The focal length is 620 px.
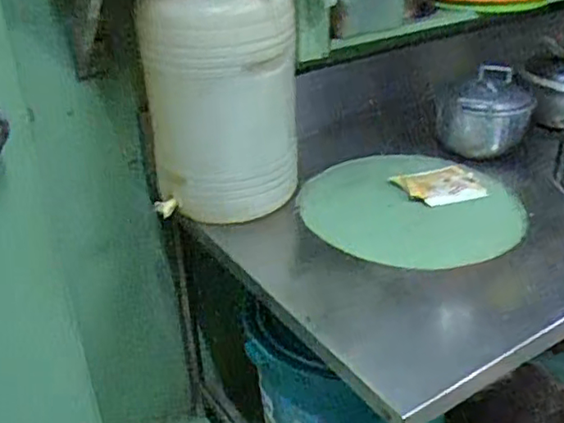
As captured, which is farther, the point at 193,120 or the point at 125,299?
the point at 125,299

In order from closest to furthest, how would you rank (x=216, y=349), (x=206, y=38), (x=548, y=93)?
(x=206, y=38) → (x=548, y=93) → (x=216, y=349)

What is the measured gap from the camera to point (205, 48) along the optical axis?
949 millimetres

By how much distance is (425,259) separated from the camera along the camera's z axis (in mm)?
1368

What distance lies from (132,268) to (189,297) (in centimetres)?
15.2

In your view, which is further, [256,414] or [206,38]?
[256,414]

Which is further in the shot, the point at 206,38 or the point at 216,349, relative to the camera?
the point at 216,349

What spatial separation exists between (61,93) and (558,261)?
0.984 meters

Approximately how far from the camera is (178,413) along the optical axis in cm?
147.2

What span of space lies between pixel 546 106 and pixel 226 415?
3.279 ft

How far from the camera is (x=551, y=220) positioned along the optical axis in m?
1.175

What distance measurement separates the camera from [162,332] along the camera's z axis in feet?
4.631

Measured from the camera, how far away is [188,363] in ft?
4.817

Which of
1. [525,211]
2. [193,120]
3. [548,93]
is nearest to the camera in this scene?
[193,120]

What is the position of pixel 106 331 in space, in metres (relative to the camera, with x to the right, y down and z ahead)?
(-0.380, 0.259, 1.324)

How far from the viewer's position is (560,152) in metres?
1.165

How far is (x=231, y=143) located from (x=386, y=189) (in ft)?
1.050

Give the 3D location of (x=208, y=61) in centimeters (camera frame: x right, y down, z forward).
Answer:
(-11.4, -23.4, 95.9)

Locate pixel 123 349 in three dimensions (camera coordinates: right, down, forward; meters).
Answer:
(-0.353, 0.308, 1.366)

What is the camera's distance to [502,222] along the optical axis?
54.30 inches

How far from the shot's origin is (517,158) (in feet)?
4.075

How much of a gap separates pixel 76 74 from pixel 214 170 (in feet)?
1.015

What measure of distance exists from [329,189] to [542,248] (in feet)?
1.413
